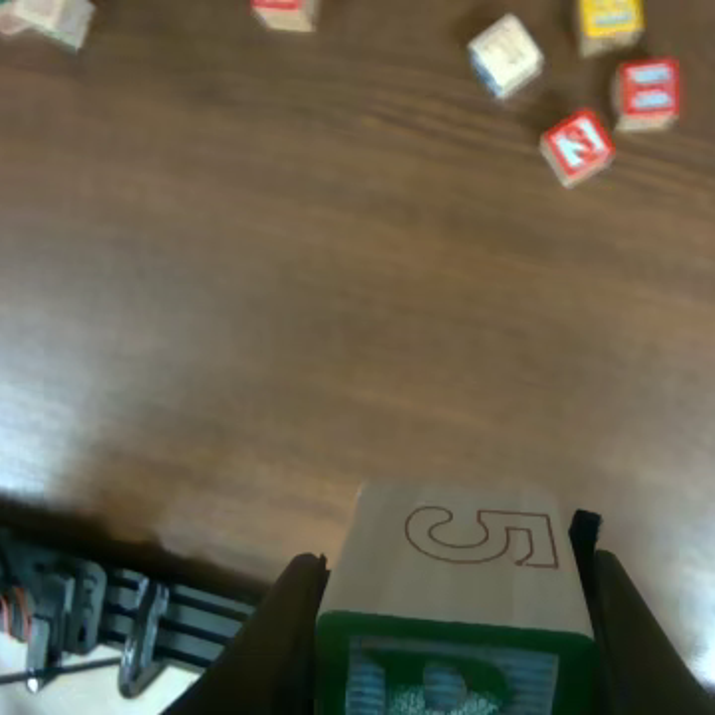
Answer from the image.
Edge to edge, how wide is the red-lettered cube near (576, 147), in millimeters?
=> 35 mm
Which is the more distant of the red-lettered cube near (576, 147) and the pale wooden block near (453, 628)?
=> the red-lettered cube
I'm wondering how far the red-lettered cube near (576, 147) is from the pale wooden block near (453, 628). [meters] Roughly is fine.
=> 0.35 m
